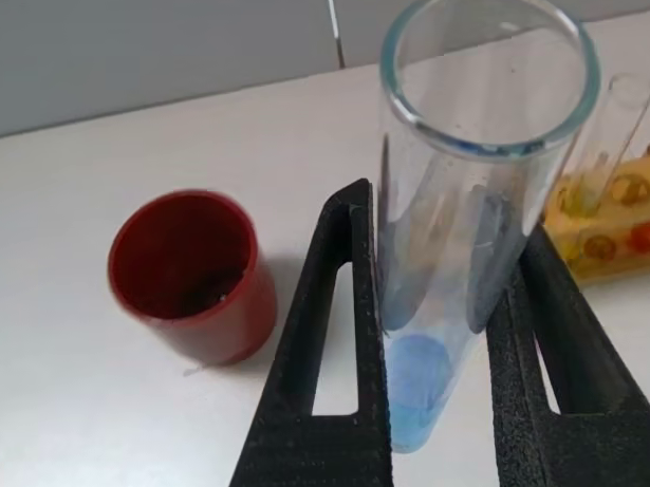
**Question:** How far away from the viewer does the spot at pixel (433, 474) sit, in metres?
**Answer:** 0.391 metres

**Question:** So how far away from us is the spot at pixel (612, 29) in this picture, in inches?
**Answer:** 20.7 inches

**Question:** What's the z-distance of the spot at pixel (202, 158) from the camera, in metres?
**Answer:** 0.522 metres

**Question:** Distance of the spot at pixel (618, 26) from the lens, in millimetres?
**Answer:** 526 millimetres

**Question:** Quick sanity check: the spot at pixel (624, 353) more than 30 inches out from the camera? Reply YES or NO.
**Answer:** NO

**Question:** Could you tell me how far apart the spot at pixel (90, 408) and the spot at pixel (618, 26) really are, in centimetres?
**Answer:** 48.0 centimetres

